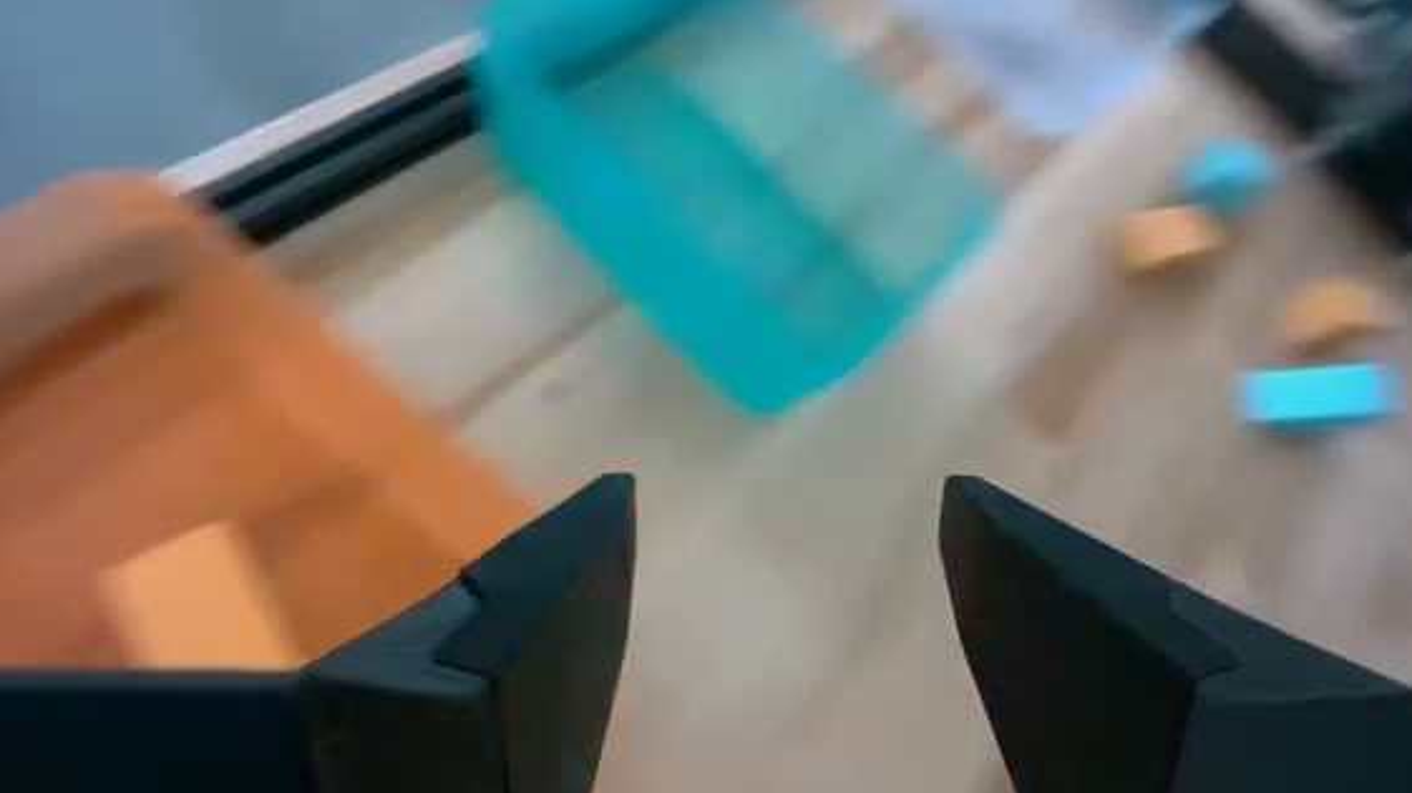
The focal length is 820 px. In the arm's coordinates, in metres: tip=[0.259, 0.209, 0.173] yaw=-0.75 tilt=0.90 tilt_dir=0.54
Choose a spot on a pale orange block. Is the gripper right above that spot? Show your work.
Pale orange block: at (187, 597)
Going straight down, the gripper lands at: (575, 696)
Gap right in the picture ≈ -0.108 m
Gap up in the picture ≈ 0.015 m
Picture right, in the arm's axes = (cos(yaw), sin(yaw)) = (cos(-0.75), sin(-0.75)) = (0.732, -0.682)
Picture up, in the arm's axes = (-sin(yaw), cos(yaw)) = (0.682, 0.732)
Move = gap right * picture right + gap up * picture up = -0.108 * (0.732, -0.682) + 0.015 * (0.682, 0.732) = (-0.069, 0.085) m
Goal = tip + move = (0.259, 0.209) + (-0.069, 0.085) = (0.190, 0.294) m
Length of the move = sqrt((-0.069)^2 + 0.085^2) = 0.109 m
Lined up (within 0.02 m)? 0.109 >= 0.02, so no
